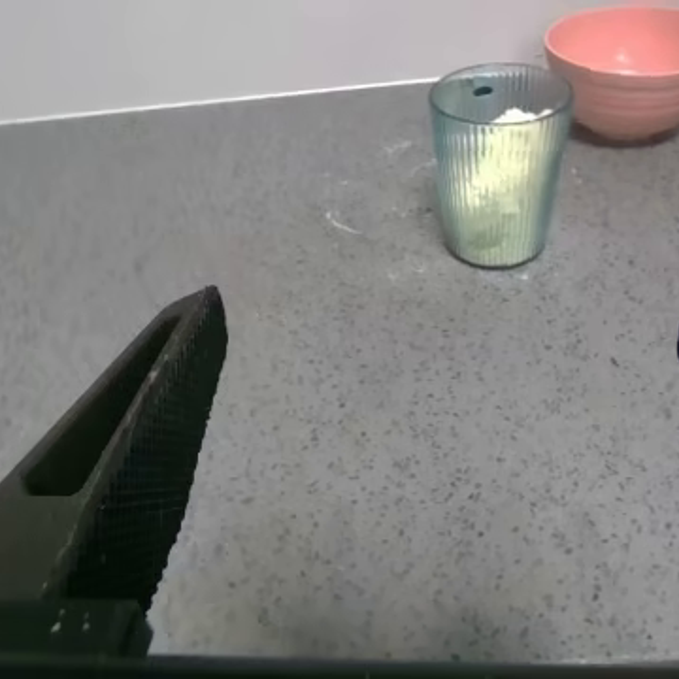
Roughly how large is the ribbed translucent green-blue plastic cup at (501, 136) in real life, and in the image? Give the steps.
True size: about 12.8 cm
Edges: (501, 65), (501, 266)
Size in pixels = 266 - 65 = 201 px
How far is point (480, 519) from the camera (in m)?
0.287
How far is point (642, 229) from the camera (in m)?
0.434
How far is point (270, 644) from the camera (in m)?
0.255
